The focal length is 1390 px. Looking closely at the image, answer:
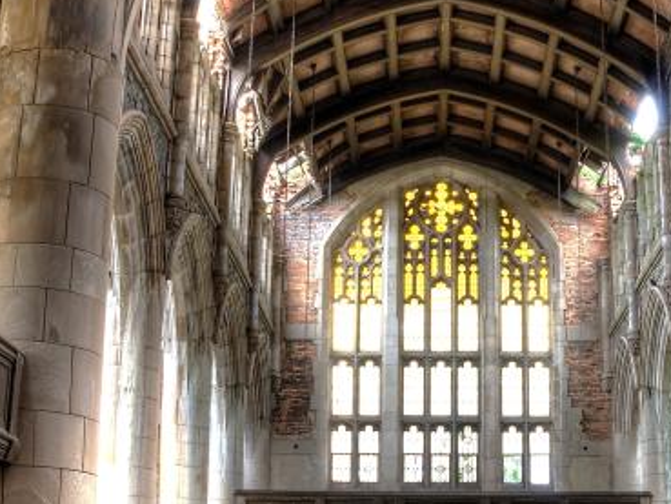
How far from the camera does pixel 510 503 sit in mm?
28307

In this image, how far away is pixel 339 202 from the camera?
34883 mm

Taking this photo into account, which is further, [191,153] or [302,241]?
[302,241]

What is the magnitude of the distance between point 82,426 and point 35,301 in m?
1.33

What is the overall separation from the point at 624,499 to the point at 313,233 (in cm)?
1086

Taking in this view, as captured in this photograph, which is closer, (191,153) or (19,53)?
(19,53)

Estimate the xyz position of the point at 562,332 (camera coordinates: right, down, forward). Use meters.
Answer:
(5.60, 1.97, 33.89)

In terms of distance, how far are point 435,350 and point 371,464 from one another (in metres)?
3.23

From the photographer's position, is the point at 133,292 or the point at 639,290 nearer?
the point at 133,292

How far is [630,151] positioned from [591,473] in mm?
7956

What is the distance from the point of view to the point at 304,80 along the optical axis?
3006 cm

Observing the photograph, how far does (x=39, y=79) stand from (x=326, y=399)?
19863 mm

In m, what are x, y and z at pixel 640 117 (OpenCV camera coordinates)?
(6.41, -2.82, 28.91)

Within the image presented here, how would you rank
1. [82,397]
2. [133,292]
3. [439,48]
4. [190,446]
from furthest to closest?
[439,48], [190,446], [133,292], [82,397]

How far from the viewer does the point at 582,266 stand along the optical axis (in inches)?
1349

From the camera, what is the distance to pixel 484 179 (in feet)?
114

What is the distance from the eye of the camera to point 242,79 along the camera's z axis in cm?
2667

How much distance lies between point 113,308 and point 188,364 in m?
3.66

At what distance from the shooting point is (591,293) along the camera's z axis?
111 feet

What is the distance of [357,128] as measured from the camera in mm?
33171

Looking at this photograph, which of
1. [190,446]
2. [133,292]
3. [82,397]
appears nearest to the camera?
[82,397]

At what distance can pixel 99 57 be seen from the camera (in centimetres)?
1506

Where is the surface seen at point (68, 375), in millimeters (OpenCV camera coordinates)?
(-2642, 1233, 13961)
